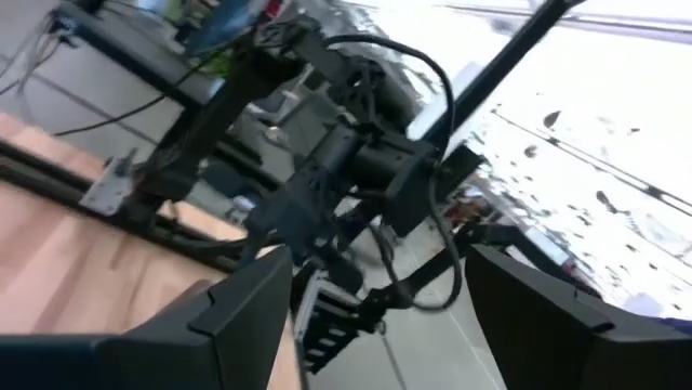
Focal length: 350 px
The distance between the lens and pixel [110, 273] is 21.1 inches.
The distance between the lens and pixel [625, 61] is 129.6 inches.
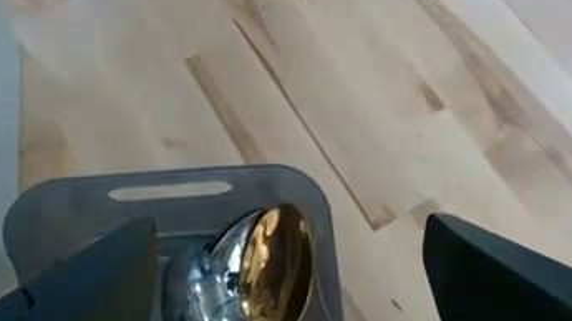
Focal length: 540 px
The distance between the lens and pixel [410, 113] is 13.8 inches.
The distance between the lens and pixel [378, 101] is 13.8 inches.
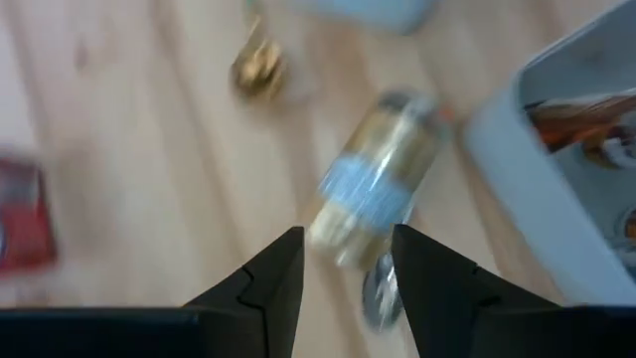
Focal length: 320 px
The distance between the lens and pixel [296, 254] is 3.3 inches.
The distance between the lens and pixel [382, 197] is 7.8 inches.
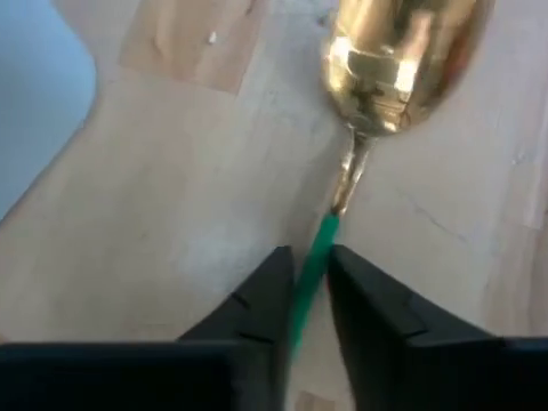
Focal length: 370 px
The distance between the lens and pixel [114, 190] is 4.6 inches.
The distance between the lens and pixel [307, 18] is 4.7 inches.
